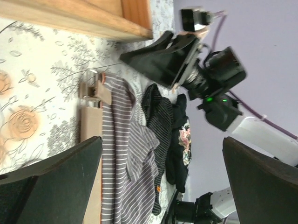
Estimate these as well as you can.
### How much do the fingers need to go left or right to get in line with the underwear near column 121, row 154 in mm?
Left by 62 mm.

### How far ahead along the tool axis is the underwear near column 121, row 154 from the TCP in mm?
62 mm.

